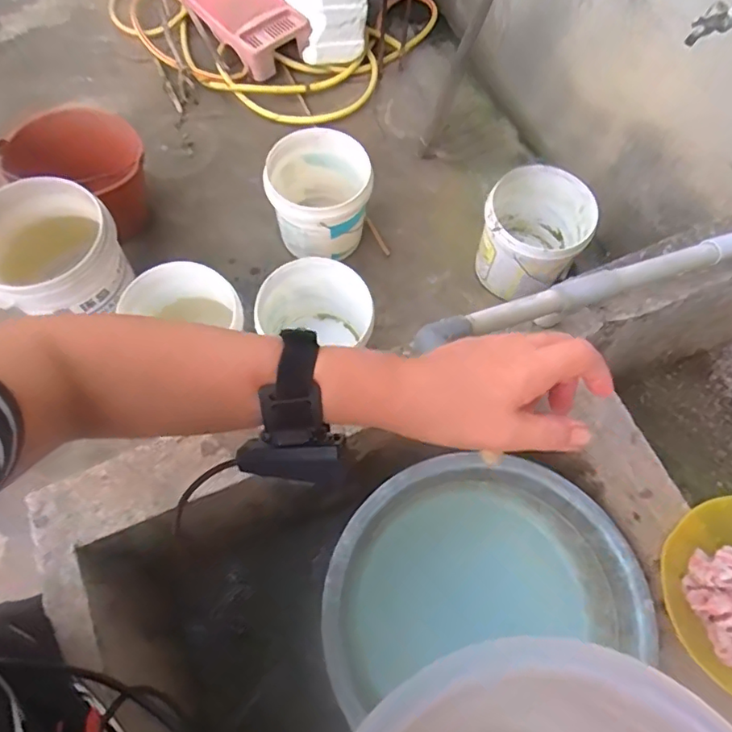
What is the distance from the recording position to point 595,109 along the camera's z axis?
149.8 cm

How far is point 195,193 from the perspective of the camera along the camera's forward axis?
1727 mm

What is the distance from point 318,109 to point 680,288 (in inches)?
59.05

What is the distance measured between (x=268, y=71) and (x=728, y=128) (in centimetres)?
137.5

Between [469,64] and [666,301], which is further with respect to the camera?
[469,64]

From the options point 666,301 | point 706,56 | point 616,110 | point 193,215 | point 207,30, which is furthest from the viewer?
point 207,30

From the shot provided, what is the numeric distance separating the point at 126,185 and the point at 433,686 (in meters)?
1.390

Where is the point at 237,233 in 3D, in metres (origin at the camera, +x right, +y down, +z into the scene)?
(-0.384, -0.396, 1.646)

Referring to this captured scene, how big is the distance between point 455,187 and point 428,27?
29.29 inches

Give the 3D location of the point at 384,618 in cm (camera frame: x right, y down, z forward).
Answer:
(2.5, 33.6, 73.3)

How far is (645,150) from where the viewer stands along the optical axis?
1375mm

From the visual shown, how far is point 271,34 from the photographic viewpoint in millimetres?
1798

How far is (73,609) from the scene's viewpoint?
55.4 cm

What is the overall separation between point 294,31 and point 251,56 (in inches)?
6.42

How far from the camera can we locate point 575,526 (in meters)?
0.644

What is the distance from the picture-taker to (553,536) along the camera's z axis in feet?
2.269

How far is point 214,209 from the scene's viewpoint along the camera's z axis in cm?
171.1

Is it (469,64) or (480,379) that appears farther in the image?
(469,64)

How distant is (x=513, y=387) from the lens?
332mm

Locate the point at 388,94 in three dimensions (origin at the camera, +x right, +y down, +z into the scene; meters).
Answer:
(0.078, -0.924, 1.879)

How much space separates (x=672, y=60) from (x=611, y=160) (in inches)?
12.09

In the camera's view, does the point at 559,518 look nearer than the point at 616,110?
Yes

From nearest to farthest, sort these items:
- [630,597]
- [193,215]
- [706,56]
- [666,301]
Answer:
1. [630,597]
2. [666,301]
3. [706,56]
4. [193,215]
